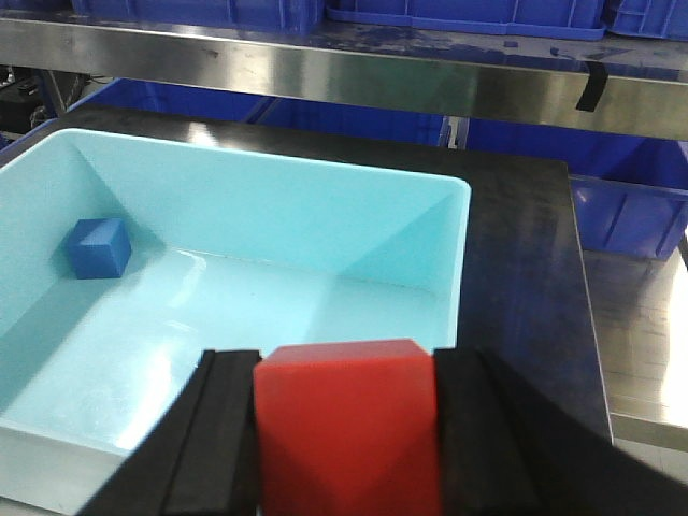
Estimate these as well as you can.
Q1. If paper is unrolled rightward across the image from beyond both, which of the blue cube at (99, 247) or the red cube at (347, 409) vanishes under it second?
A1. the red cube

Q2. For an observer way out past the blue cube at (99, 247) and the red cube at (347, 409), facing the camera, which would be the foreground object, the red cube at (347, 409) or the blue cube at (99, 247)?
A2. the blue cube

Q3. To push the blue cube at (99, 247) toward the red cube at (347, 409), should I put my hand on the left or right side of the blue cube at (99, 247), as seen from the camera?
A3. left

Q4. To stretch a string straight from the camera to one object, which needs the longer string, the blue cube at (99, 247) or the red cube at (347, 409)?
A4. the blue cube

